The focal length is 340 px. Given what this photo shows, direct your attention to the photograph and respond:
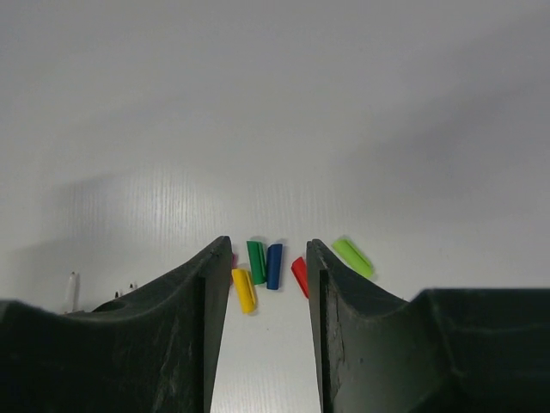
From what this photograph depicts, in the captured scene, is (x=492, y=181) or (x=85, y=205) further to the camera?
(x=85, y=205)

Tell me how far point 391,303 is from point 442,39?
1.090 ft

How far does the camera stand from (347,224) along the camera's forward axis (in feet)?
1.01

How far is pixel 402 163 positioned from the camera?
1.009ft

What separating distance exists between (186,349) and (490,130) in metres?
0.32

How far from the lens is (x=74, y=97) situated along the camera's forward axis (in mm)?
412

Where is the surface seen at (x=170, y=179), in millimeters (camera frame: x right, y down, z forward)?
(-118, -26, 358)

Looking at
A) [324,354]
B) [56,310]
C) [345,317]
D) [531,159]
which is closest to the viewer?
[345,317]

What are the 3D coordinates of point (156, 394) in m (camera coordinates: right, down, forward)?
(-0.025, 0.038, 0.067)

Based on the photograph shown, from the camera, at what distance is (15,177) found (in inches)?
16.01

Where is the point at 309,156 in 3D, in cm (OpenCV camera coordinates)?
(2.7, -4.6, 32.9)

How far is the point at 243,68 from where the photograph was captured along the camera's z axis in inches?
14.42

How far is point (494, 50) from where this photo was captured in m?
0.31

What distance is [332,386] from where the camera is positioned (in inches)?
3.56

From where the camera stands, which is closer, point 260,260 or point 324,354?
point 324,354

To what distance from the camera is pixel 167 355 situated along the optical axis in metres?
0.07

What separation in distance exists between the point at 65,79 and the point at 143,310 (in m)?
0.46

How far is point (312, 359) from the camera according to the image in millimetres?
291

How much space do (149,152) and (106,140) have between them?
0.06 metres

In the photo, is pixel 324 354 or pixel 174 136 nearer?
pixel 324 354

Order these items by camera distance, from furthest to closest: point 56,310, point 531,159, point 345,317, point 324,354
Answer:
point 56,310 → point 531,159 → point 324,354 → point 345,317

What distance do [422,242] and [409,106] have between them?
0.419ft

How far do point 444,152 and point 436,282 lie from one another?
4.51 inches
